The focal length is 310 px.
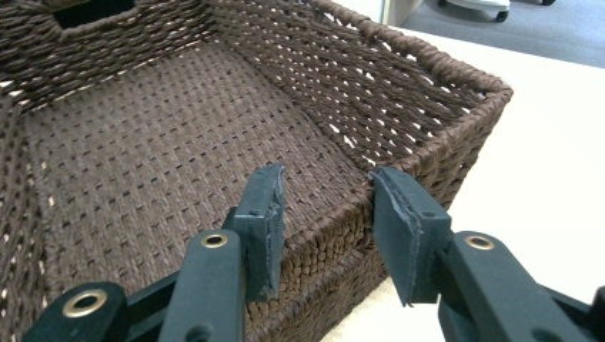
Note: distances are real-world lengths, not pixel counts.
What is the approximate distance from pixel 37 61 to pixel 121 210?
202 millimetres

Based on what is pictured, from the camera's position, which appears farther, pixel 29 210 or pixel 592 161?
pixel 592 161

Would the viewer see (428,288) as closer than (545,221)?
Yes

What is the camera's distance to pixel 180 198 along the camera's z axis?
0.255m

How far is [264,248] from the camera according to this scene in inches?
2.90

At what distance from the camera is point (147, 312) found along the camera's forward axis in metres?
0.063

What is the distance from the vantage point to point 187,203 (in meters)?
0.252

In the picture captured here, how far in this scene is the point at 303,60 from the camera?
28.8 centimetres

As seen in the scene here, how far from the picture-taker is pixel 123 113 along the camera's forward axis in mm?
325

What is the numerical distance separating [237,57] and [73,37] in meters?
0.171

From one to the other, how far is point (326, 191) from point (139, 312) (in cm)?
19.9

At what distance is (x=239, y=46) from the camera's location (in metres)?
0.378

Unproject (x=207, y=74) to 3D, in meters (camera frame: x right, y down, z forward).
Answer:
(-0.110, -0.112, 0.363)

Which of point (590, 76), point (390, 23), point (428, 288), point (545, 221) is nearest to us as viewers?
point (428, 288)

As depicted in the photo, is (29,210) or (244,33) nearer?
(29,210)

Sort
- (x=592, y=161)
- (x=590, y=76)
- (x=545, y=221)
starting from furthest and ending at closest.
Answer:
1. (x=590, y=76)
2. (x=592, y=161)
3. (x=545, y=221)

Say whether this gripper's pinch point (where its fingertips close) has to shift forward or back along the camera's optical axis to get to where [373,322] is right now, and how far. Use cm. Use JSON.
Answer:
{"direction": "forward", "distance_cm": 8.0}

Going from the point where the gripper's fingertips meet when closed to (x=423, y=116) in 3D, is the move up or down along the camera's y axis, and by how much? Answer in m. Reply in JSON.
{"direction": "up", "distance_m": 0.043}

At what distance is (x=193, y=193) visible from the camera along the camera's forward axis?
25.8 centimetres

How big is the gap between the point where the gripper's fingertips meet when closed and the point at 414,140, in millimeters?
128

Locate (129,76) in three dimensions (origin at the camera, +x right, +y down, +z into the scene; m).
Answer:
(-0.204, -0.112, 0.364)

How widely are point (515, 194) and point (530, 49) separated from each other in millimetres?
1571

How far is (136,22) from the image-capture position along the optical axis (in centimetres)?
35.1

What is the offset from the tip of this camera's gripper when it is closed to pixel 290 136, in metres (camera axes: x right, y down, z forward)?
(-0.020, -0.039, 0.183)

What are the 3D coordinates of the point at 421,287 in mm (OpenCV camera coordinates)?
(29, 28, 75)

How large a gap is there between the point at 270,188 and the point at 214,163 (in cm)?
20.3

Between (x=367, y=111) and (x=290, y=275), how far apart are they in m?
0.178
